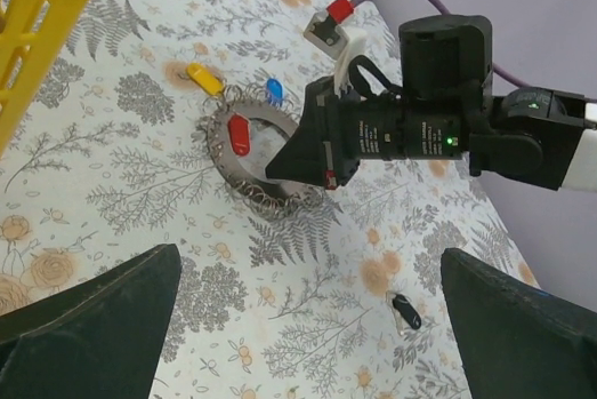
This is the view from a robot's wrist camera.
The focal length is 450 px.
Q1. The gripper stays where it is. In which sideways direction in the picture should the yellow-tagged key located at <199, 72> be moved to line up with it?
A1. Right

Q2. As seen in the frame, on which horizontal side of the fingertips is the red key located at <239, 128>?
A2. Left

Q3. Tell me if the blue-tagged key located at <274, 92> is on the right or left side of the gripper as shown in the photo.
A3. Left

